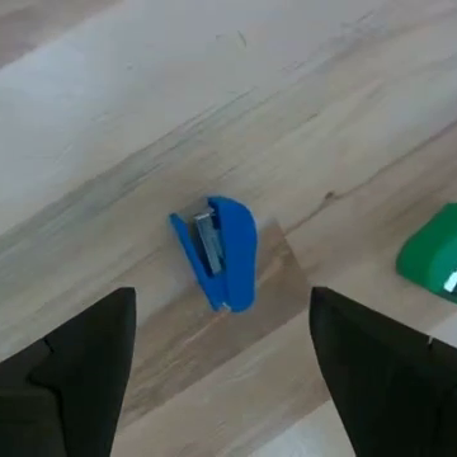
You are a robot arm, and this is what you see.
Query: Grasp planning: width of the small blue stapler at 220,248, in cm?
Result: 2.3 cm
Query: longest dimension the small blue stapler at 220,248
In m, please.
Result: 0.036 m
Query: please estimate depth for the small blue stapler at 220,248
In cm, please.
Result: 13.8 cm
